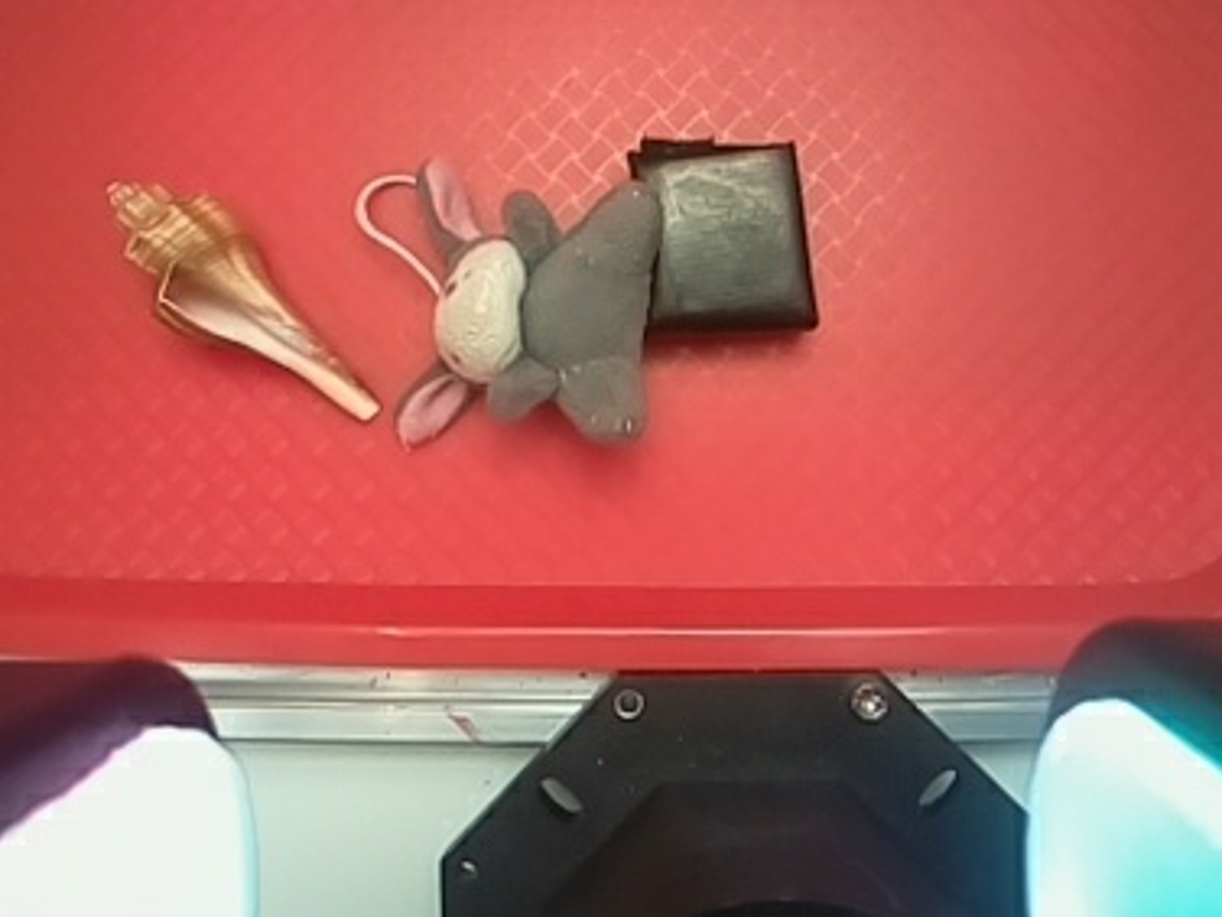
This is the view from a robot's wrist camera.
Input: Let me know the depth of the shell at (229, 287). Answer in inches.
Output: 10.8
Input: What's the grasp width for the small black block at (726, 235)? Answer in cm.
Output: 3.8
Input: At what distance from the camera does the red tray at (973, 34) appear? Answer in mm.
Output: 300
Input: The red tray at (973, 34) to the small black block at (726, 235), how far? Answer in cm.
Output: 10.0
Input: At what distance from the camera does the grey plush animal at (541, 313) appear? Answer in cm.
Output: 25.3
